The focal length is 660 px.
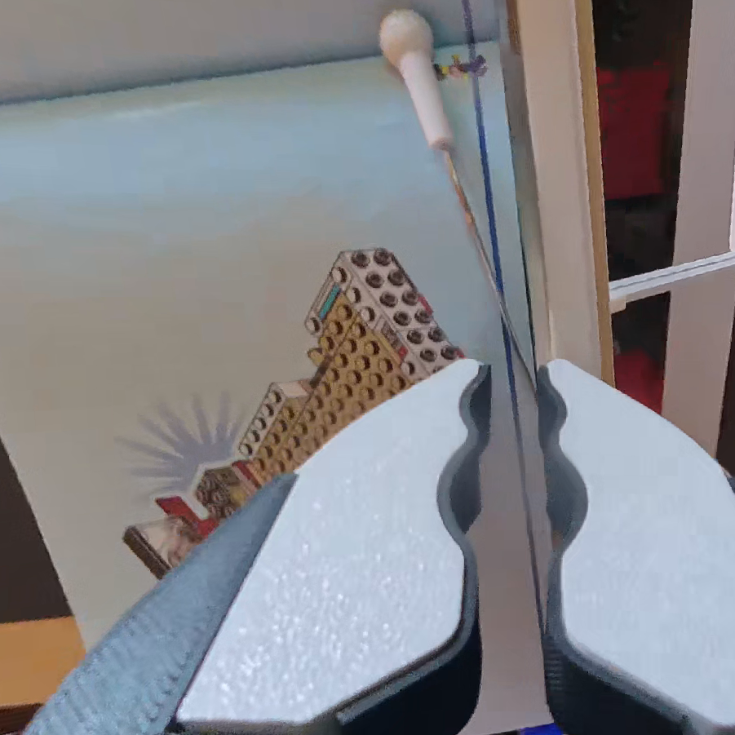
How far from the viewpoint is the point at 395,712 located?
66 mm

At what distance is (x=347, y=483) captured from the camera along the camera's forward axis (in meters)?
0.096

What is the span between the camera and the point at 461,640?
6.9 centimetres

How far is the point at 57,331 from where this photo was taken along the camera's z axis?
0.556 feet

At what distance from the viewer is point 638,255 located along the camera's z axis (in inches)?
71.16

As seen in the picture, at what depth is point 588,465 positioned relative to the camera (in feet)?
0.300

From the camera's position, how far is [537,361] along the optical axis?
151 mm
